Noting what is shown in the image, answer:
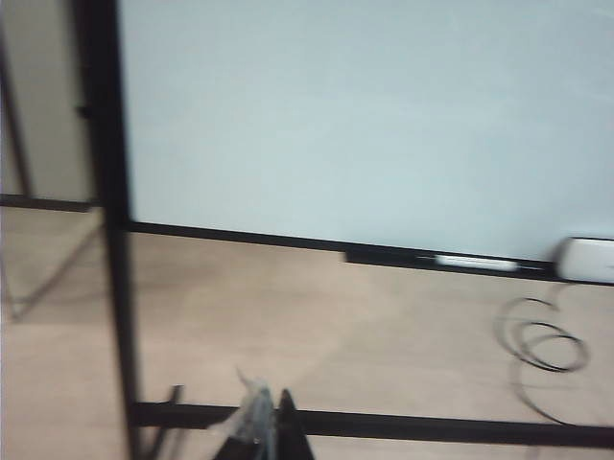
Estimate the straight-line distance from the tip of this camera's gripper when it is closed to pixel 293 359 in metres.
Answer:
1.314

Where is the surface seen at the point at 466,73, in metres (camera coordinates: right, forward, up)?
(0.177, 0.512, 0.185)

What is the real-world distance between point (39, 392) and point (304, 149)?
1091 millimetres

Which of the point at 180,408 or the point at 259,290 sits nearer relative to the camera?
the point at 180,408

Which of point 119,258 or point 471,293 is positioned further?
point 471,293

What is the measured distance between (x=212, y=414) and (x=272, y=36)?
0.635 m

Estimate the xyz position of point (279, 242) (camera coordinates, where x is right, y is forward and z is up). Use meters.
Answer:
(-0.051, 0.623, -0.017)

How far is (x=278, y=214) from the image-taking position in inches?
23.66

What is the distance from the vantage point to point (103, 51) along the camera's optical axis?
0.498 m

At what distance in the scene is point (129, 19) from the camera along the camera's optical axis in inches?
19.36

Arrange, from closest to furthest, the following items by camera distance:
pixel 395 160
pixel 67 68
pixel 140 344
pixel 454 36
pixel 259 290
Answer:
pixel 454 36
pixel 395 160
pixel 140 344
pixel 259 290
pixel 67 68

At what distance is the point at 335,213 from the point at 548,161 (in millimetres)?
281

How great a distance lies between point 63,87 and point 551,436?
83.49 inches

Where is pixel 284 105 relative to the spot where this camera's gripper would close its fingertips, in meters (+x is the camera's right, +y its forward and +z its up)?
(-0.029, 0.438, 0.191)

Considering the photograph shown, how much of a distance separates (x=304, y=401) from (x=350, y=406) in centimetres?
13.0

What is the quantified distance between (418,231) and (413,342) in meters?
0.967

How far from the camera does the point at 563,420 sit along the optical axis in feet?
4.092

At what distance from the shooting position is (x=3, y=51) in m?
1.797

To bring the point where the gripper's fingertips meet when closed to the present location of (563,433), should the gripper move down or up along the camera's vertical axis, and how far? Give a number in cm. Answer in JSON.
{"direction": "down", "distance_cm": 32.8}

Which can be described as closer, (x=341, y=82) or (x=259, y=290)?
(x=341, y=82)

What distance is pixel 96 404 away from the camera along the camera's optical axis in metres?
1.153

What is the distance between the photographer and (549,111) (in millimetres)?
531

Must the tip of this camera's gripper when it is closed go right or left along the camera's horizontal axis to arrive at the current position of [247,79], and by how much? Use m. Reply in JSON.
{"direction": "left", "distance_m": 0.071}

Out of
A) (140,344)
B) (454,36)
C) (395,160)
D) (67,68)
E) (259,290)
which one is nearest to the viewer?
(454,36)

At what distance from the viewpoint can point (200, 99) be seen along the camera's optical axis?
53.1 centimetres

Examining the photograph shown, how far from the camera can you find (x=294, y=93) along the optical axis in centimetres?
52.6

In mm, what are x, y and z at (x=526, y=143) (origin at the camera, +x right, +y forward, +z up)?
(265, 550, 111)
